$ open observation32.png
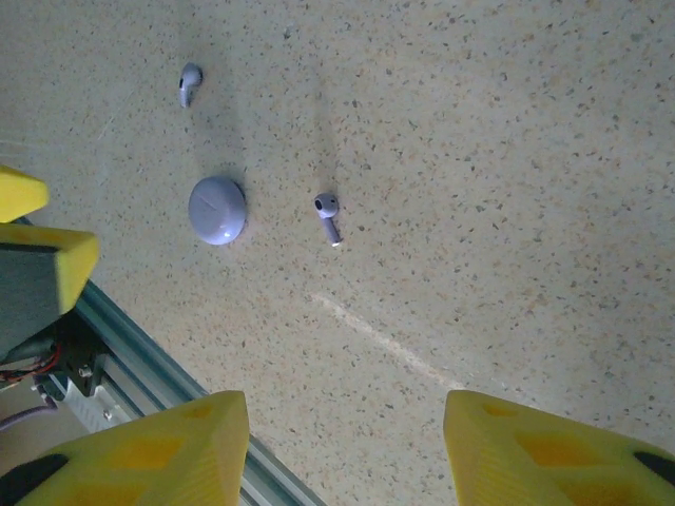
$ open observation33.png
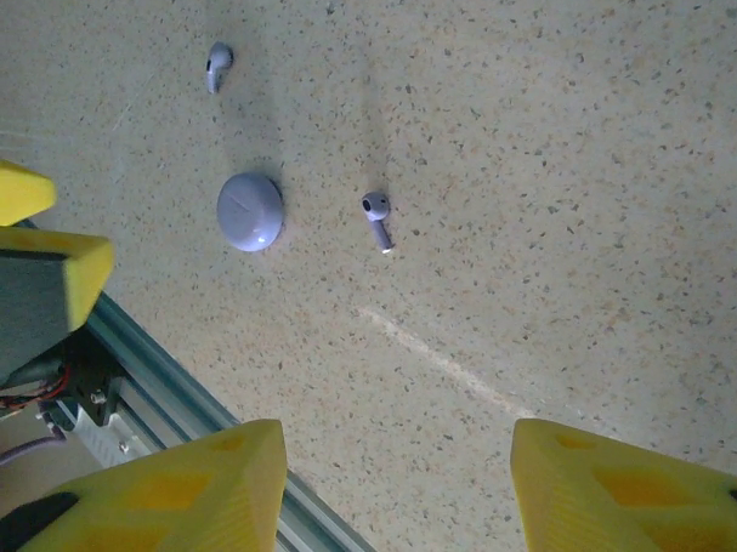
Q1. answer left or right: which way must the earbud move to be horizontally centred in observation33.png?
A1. Right.

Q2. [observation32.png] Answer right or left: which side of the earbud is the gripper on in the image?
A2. Right.

